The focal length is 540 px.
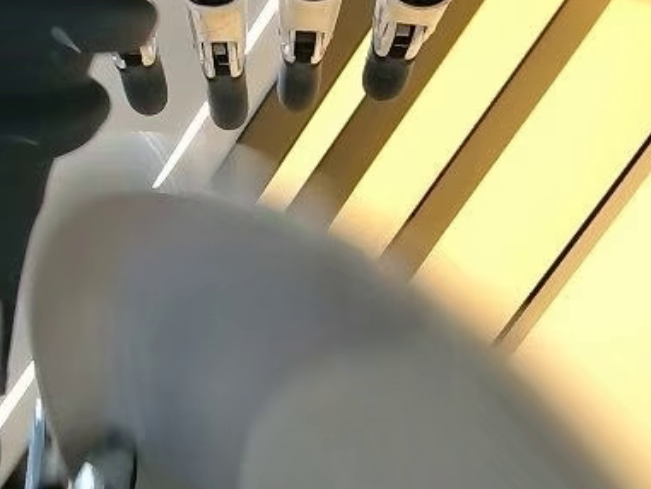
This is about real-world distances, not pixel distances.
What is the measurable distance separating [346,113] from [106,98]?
84.2 centimetres

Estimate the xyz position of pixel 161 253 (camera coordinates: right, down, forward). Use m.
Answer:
(-0.055, 0.003, 0.174)

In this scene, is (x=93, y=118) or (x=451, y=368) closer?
(x=93, y=118)

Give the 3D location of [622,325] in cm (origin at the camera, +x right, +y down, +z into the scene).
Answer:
(34.0, 9.5, 70.7)

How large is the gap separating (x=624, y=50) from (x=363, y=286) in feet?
2.47

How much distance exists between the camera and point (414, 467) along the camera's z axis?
0.561 ft

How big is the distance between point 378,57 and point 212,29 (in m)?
0.06

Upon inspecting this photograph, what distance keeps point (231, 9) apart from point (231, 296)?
0.10 m

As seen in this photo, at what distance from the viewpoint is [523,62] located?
0.82 meters

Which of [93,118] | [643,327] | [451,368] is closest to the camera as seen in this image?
[93,118]

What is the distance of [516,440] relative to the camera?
0.16 metres

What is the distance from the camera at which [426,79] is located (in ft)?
2.85

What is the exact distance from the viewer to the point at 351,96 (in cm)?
89.1

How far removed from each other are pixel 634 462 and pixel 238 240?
64.9 centimetres

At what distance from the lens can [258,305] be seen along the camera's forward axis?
179 millimetres

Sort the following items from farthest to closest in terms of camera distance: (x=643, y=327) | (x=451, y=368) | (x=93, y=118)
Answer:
(x=643, y=327) > (x=451, y=368) > (x=93, y=118)

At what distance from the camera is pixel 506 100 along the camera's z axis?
2.699 ft

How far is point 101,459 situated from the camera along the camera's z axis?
0.19m

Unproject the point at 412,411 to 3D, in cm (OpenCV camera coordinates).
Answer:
(2.5, 5.1, 17.2)

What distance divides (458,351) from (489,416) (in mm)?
19

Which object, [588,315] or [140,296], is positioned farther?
[588,315]

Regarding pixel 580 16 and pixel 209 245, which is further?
pixel 580 16

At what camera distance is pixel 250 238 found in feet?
0.56
